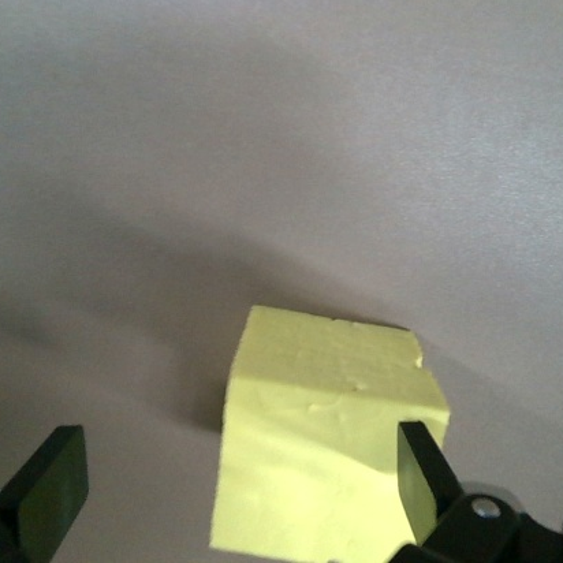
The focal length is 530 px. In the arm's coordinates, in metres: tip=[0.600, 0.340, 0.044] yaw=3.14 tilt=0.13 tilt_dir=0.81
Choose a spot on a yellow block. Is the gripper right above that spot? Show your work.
Yellow block: at (321, 446)
Where the gripper would land: (243, 429)
Offset right in the image ≈ 0.024 m
Offset up in the image ≈ 0.006 m, after correcting for the viewing angle (in raw pixels, the point is below the landing spot)
Image right, in the arm's axes = (cos(yaw), sin(yaw)) = (cos(3.14), sin(3.14)) = (-1.000, 0.002)
Image up, in the arm's axes = (-sin(yaw), cos(yaw)) = (-0.002, -1.000)
Move = offset right × image right + offset up × image up = 0.024 × (-1.000, 0.002) + 0.006 × (-0.002, -1.000) = (-0.024, -0.006) m
Goal = tip + move = (0.600, 0.340) + (-0.024, -0.006) = (0.576, 0.334) m
Length of the move = √((-0.024)² + (-0.006)²) = 0.025 m
Lined up (within 0.02 m)? 0.025 ≥ 0.02, so no
